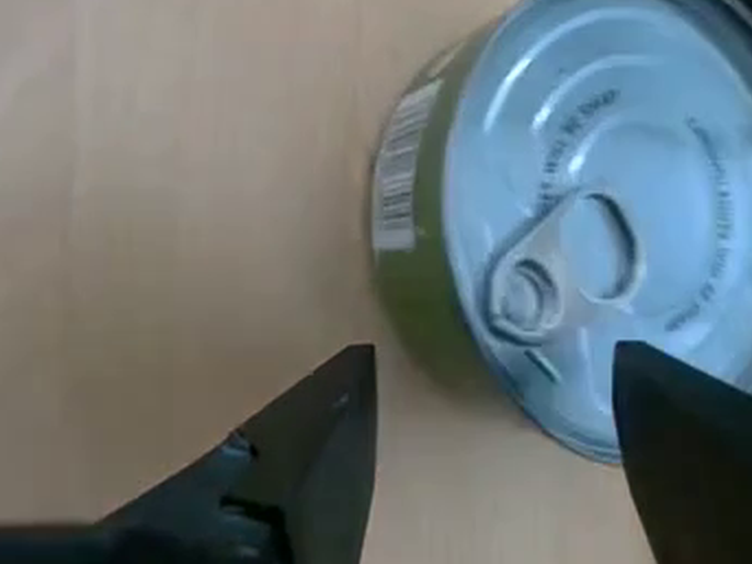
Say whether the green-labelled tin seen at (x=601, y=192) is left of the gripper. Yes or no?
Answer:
No
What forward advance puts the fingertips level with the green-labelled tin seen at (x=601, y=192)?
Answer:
Around 2.3 cm
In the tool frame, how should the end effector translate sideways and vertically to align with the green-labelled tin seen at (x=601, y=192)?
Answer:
2.1 cm to the right, 2.4 cm up
